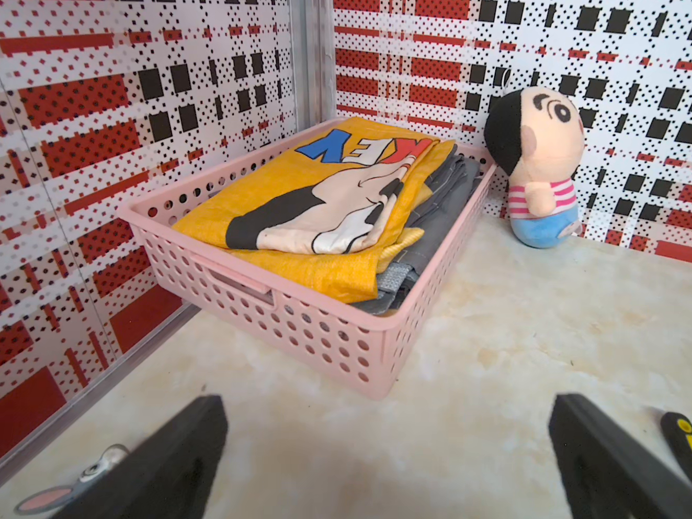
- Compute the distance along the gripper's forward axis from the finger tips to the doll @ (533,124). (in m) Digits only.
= 0.292
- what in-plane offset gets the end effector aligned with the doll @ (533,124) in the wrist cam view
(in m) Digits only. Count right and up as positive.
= [0.151, 0.003]
